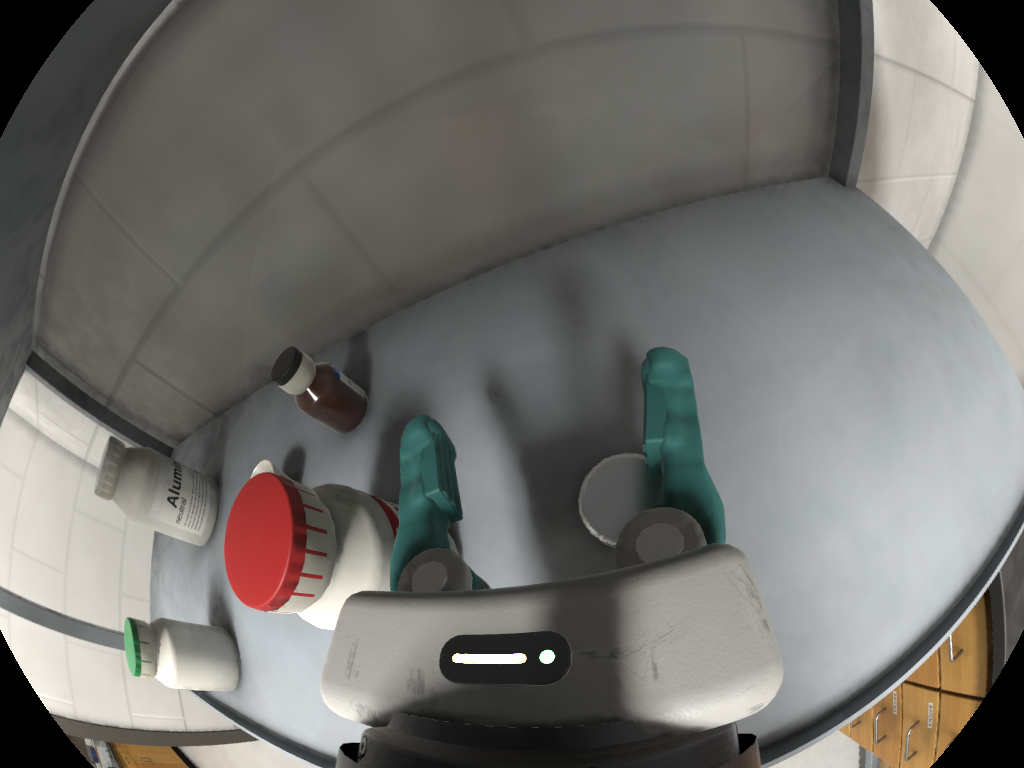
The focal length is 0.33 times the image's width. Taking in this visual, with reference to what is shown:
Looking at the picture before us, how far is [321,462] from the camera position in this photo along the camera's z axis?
0.259 meters

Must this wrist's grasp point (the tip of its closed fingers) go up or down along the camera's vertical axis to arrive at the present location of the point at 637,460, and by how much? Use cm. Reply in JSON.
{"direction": "down", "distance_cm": 2.3}

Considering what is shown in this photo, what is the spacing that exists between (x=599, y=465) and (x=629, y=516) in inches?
0.97

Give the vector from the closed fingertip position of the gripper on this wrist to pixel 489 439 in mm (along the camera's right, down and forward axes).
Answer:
(-25, 28, 95)

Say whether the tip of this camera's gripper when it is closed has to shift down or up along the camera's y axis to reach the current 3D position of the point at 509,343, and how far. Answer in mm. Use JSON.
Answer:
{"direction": "up", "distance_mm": 38}

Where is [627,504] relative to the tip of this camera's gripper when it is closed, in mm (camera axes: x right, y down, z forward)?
(34, 39, -1)

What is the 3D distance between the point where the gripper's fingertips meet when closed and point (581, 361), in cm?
11.0

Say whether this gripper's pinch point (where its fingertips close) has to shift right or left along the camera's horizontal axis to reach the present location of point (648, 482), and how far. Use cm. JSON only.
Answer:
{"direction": "right", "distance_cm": 4.3}

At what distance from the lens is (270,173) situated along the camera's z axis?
0.638 ft

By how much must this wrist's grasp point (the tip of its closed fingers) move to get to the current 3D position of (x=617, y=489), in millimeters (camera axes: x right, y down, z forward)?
(31, 33, 4)

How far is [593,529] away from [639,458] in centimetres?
3.4

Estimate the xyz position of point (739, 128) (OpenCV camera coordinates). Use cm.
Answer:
(22.5, -25.3, 21.8)

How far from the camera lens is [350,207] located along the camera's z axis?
9.63 inches

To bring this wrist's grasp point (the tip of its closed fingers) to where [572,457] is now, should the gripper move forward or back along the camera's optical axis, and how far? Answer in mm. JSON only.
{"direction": "forward", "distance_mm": 71}

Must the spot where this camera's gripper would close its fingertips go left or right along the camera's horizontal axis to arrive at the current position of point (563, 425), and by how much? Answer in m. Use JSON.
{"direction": "right", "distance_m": 0.021}

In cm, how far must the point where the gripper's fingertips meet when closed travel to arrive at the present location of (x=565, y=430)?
8.6

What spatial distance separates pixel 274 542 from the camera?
9.1cm

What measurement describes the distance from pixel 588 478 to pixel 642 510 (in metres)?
0.026

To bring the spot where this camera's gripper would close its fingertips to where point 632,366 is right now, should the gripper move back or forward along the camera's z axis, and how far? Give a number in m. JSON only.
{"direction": "forward", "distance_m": 0.086}

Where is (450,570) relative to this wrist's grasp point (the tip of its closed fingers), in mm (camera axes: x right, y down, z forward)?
(-24, 33, -55)
